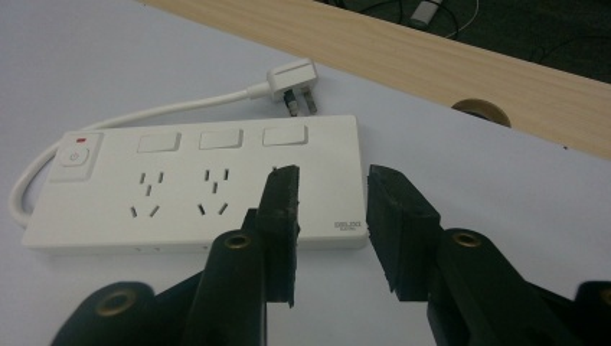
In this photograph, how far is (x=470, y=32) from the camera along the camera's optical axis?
1.17 m

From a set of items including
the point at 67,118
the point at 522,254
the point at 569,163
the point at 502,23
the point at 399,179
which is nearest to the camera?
the point at 399,179

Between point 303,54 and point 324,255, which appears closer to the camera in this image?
point 324,255

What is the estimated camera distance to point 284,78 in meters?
0.22

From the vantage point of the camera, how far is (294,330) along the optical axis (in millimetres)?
180

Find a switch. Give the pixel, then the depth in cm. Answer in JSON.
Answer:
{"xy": [75, 154], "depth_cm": 21.7}

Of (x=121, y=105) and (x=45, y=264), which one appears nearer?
(x=45, y=264)

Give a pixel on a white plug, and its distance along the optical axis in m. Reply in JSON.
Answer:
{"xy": [294, 78], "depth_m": 0.223}

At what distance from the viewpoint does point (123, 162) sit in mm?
212

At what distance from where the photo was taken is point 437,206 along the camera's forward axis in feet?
0.67

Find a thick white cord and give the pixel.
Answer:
[143, 111]

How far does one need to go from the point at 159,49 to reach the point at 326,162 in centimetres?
21.5

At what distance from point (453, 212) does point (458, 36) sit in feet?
3.93

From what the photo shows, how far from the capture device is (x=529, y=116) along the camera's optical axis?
25.4 cm

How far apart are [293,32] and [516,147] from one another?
23.1 centimetres

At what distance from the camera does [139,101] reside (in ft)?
0.89

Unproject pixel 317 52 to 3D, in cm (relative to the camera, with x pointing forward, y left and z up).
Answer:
(30.8, -1.3, 11.8)

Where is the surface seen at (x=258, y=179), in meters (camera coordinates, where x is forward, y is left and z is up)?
(0.197, 0.029, -0.004)

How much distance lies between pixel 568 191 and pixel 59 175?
337mm

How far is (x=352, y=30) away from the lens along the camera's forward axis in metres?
0.32
